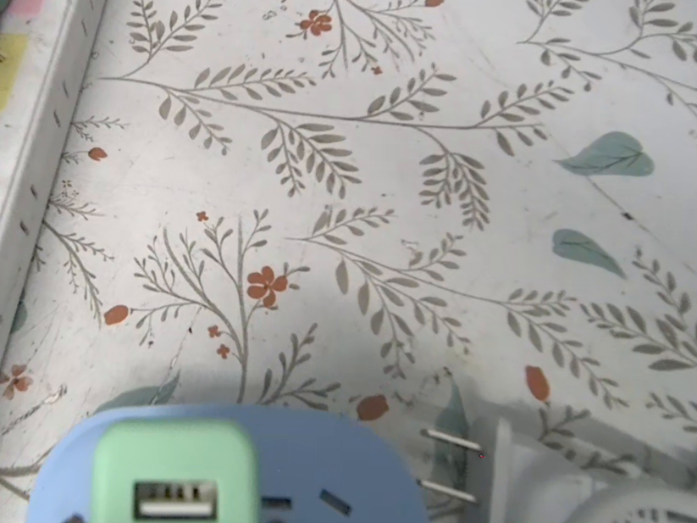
At what distance from the camera does the point at (x=657, y=130) appear?
A: 99.4 cm
B: 24.8 cm
C: 49.7 cm
B
what depth is the point at (x=609, y=289) at
A: 4.8 cm
B: 21.7 cm
C: 10.2 cm
B
How far are the point at (x=532, y=39) and the point at (x=251, y=511) from each other?
A: 22.5 cm
B: 14.0 cm
A
Work out how far the point at (x=251, y=511) is from the camera's viewpoint.
A: 8.6 cm
B: 18.1 cm
A
Does the point at (x=532, y=39) or the point at (x=29, y=371) sit farther from the camera?
A: the point at (x=532, y=39)
B: the point at (x=29, y=371)
A
